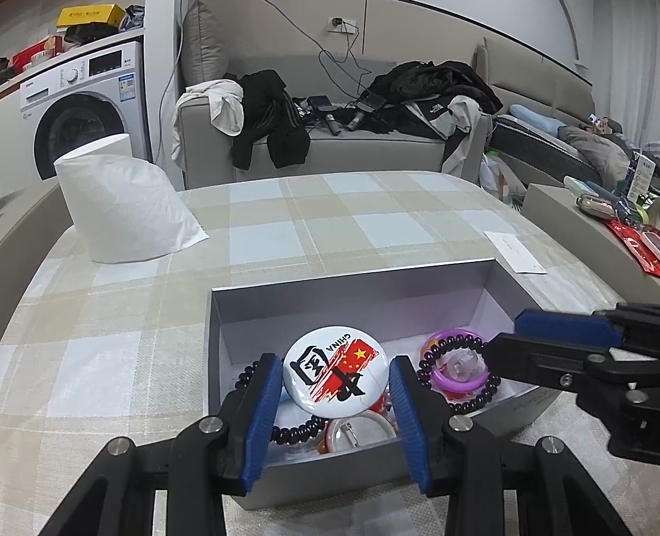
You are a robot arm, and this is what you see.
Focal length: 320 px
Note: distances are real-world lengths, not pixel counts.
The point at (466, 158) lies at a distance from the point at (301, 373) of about 1443 millimetres.
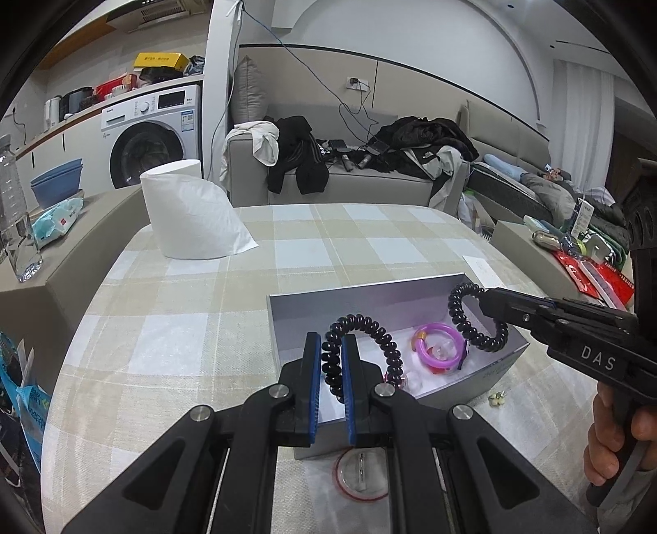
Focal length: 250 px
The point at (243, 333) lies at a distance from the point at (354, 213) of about 336 millimetres.
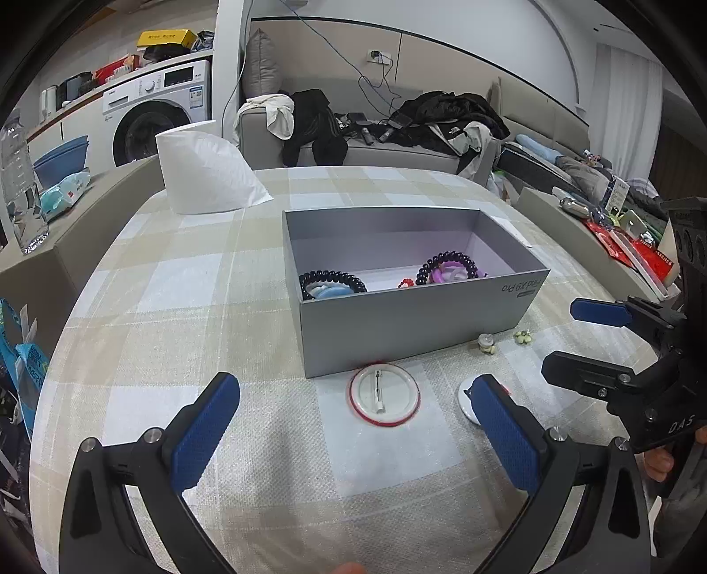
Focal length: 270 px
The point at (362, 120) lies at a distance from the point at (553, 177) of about 1332 millimetres.
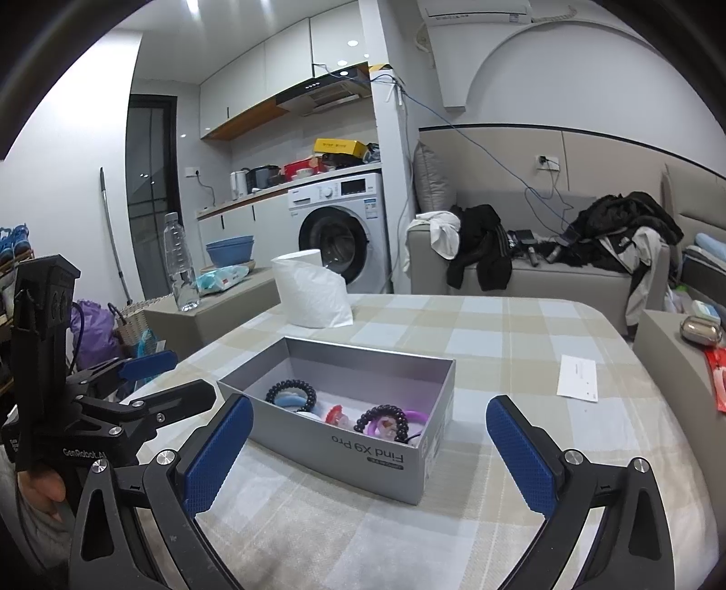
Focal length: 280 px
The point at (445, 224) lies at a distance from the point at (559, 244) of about 555 millimetres.
